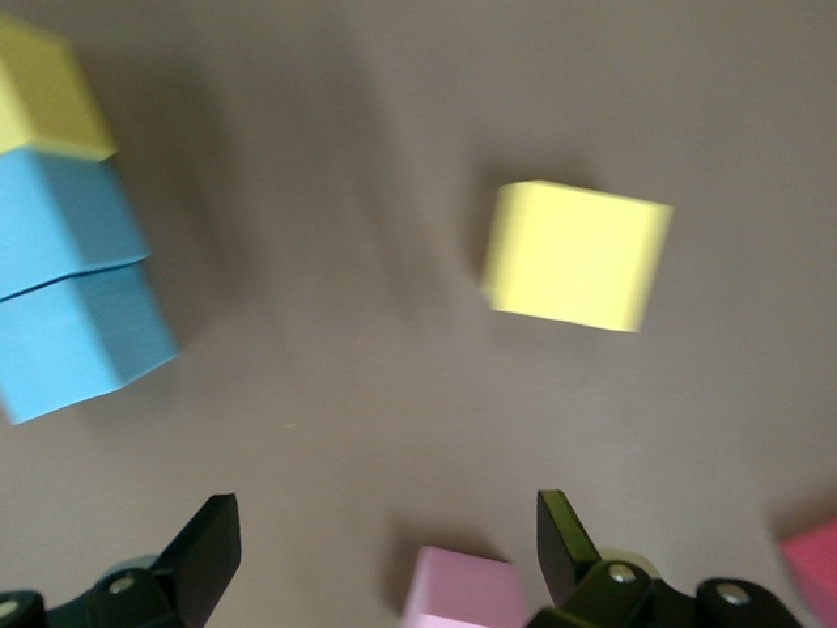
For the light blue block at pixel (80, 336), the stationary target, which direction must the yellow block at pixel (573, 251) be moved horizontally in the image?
left

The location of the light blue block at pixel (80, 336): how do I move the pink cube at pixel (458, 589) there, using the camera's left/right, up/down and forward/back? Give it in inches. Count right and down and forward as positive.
-7.4, -5.9, -1.9

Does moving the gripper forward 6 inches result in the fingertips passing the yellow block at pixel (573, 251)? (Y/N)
Y

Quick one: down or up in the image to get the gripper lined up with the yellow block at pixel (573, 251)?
up

